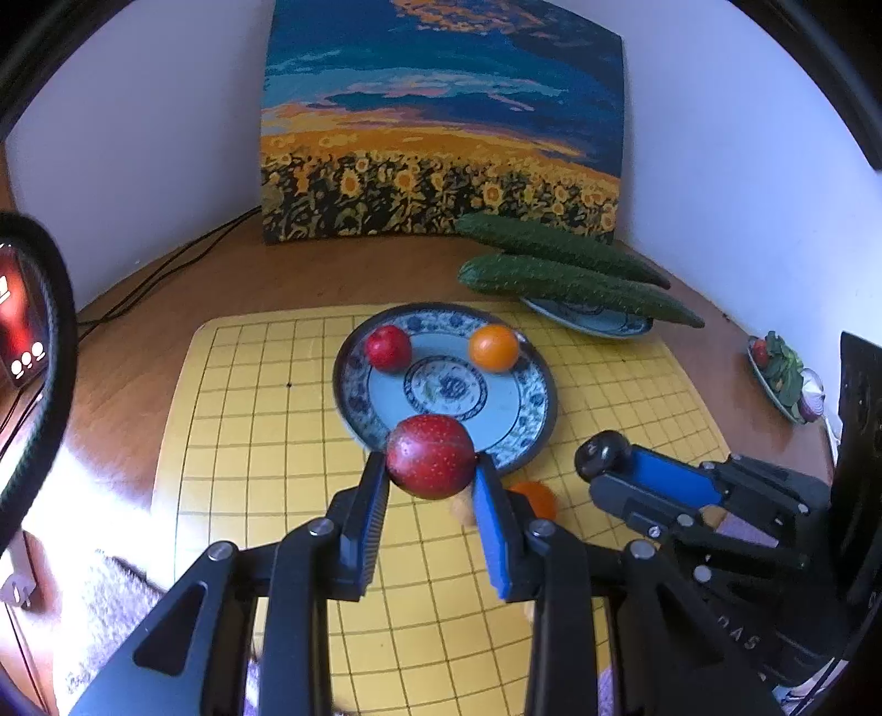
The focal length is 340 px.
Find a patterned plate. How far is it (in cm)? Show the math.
Position in the image: (506, 411)
Opposite edges: (335, 362), (556, 403)
Apparent size = √((556 - 335)² + (403 - 362)²) = 225 px
Actual size ≈ 14.8 cm
Depth = focal length × actual size / apparent size = 340 × 14.8 / 225 = 22.4 cm
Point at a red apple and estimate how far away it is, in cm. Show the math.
Position in the image: (430, 451)
Opposite edges: (386, 456), (476, 456)
Apparent size = 476 - 386 = 90 px
Actual size ≈ 3.0 cm
Depth = focal length × actual size / apparent size = 340 × 3.0 / 90 = 11.3 cm
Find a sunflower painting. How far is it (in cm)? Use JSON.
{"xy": [408, 115], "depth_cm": 29.6}
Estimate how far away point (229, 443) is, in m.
0.181
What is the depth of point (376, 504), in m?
0.092
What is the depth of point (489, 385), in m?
0.231
